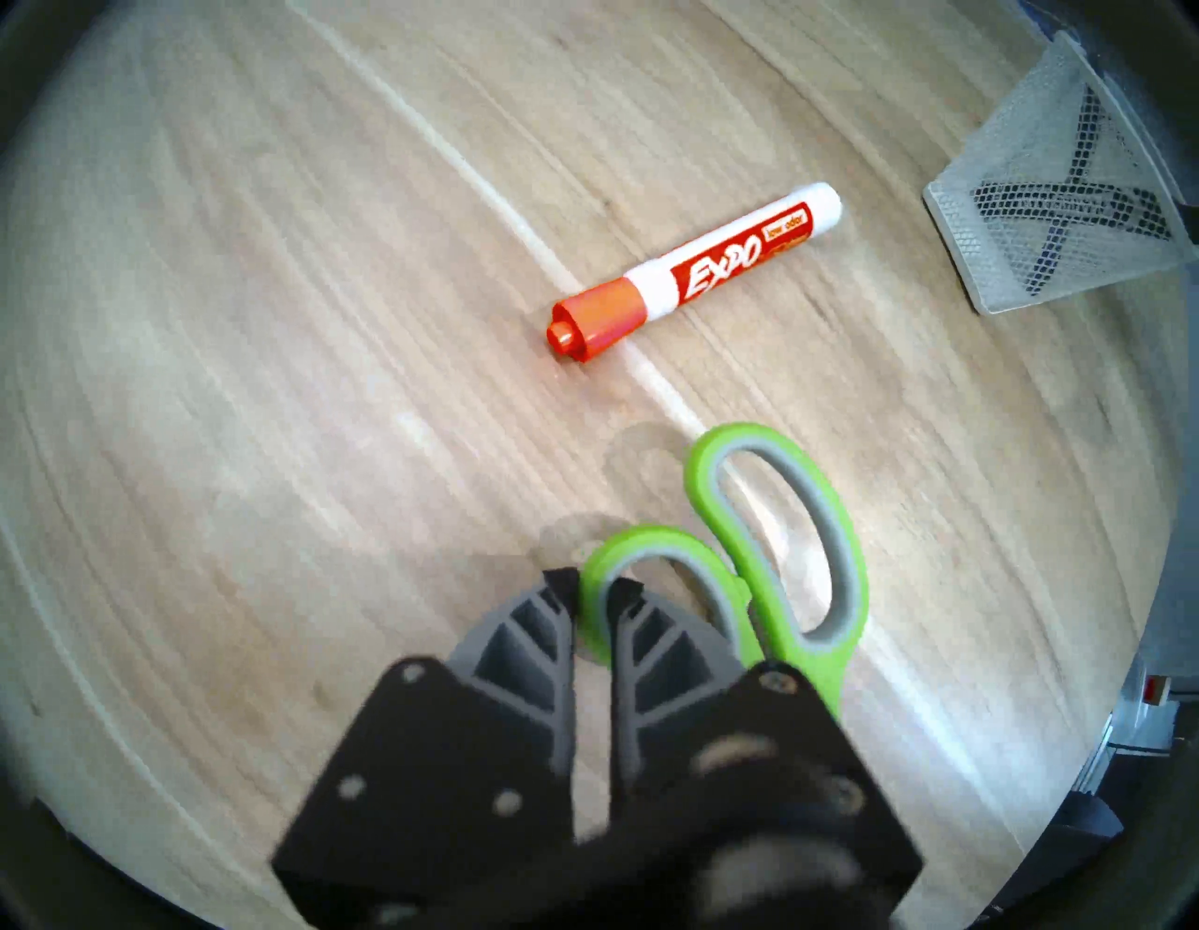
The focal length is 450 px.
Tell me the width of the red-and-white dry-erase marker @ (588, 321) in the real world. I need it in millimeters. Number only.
16
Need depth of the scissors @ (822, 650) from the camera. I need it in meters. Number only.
0.118
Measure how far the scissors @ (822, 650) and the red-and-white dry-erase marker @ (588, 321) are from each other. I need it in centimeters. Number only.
11.0
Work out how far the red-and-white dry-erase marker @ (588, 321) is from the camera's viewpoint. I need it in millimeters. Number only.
124
